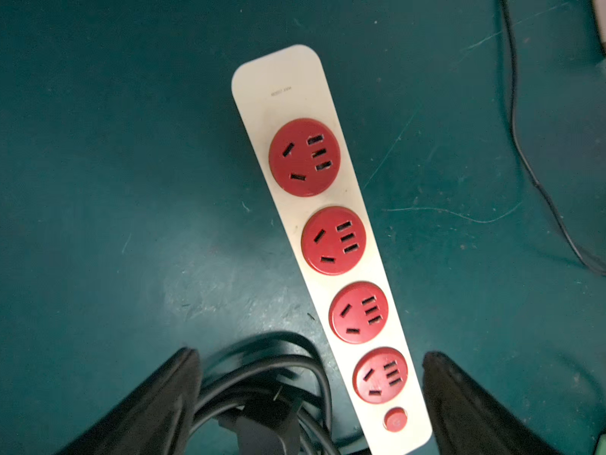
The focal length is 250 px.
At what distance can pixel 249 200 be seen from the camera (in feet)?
0.509

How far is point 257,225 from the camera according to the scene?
15.9 cm

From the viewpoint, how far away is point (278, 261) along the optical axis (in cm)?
16.5

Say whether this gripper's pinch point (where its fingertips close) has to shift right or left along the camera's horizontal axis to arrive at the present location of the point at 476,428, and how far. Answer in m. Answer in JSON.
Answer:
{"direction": "right", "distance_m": 0.041}

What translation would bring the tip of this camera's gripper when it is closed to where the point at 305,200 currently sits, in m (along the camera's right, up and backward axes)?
(-0.002, 0.062, -0.041)

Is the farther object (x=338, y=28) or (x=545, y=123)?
(x=545, y=123)

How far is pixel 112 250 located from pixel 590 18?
0.337 metres

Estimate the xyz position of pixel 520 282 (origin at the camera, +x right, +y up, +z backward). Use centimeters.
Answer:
(17.1, -4.0, -19.4)

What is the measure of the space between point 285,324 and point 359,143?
122 mm

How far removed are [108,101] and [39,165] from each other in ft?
0.156

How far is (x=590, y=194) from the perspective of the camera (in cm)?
18.7

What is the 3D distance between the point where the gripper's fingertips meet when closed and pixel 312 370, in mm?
86

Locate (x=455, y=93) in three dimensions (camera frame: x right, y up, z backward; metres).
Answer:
(0.099, 0.081, -0.159)

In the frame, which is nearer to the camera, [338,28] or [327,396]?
[338,28]

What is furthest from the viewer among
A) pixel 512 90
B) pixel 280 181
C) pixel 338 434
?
pixel 338 434

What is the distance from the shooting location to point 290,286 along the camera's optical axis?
0.170 meters

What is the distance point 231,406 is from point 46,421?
112 millimetres

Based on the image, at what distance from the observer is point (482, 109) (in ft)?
0.535

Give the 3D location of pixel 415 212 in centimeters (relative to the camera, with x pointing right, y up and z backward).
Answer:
(7.7, 0.9, -17.1)

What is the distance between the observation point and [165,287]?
159 mm

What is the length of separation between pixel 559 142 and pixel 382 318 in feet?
0.581

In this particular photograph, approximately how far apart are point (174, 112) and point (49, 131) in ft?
0.203

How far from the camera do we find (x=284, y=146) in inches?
5.17

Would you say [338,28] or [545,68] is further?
[545,68]

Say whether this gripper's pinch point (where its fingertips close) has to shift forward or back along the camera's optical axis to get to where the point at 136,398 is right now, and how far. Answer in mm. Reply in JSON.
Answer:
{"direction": "back", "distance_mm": 24}

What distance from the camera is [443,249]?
7.03 inches

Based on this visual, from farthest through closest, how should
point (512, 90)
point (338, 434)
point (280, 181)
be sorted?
point (338, 434)
point (512, 90)
point (280, 181)
